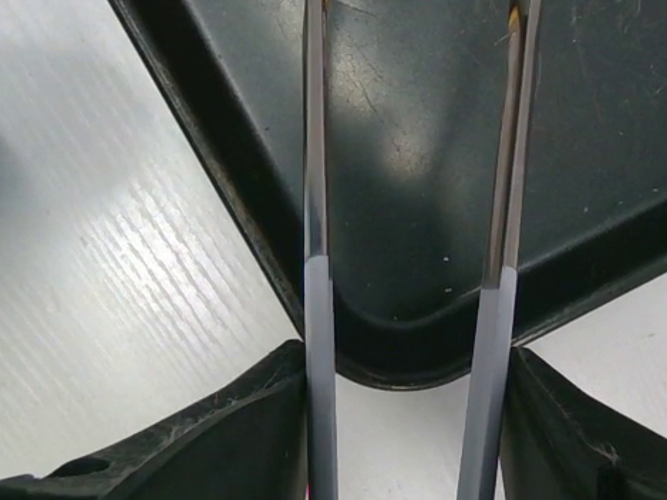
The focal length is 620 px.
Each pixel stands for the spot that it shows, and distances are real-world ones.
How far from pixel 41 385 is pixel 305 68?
14.0cm

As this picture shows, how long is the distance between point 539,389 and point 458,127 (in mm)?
121

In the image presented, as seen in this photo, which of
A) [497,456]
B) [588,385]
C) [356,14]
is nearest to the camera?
[497,456]

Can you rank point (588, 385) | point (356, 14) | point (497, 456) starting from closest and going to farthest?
1. point (497, 456)
2. point (356, 14)
3. point (588, 385)

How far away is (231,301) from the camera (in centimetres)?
21.6

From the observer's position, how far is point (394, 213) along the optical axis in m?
0.209

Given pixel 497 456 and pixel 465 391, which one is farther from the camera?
pixel 465 391

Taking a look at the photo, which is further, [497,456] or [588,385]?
[588,385]

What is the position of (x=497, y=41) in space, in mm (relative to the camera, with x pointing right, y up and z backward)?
(54, 68, -199)

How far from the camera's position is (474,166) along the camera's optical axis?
0.675ft

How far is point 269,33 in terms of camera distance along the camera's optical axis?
0.655ft

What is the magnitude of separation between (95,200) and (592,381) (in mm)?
186

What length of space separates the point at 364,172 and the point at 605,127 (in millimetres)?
84

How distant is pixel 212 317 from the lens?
0.713 ft

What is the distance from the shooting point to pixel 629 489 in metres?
0.056

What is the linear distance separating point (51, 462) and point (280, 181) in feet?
0.425

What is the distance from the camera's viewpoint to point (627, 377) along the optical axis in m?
0.218

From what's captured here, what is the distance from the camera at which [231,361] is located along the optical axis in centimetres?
22.0

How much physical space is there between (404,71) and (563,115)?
0.056m

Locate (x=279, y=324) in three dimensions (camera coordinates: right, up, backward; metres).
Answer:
(-0.018, -0.026, -0.217)

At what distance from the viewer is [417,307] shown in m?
0.214

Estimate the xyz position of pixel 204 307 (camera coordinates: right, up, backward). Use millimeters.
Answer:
(-43, -20, -217)
